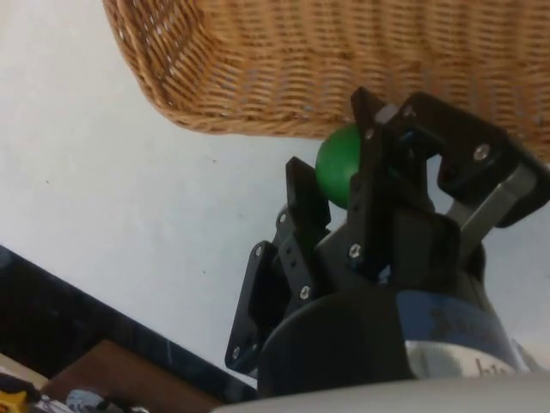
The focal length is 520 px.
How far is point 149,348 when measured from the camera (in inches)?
34.45

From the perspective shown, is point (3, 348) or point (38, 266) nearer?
point (38, 266)

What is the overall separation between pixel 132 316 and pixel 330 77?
1.567ft

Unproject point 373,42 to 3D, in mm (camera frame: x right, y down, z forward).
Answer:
(59, -105, 321)

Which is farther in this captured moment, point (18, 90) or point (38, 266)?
point (38, 266)

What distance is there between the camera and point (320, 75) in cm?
33.1

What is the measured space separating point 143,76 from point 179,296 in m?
0.353

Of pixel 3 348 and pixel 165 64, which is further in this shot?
pixel 3 348

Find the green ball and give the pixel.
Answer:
(339, 166)

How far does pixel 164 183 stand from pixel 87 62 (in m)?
0.125

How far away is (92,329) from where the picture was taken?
93.8 cm

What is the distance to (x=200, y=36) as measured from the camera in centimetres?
34.4

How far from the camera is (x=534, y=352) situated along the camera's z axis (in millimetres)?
529

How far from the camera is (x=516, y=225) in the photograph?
416 mm

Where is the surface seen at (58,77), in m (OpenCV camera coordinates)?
(-0.175, -0.111, 0.423)

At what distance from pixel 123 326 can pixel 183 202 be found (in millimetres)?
461

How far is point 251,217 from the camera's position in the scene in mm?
487

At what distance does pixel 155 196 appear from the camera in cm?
50.0
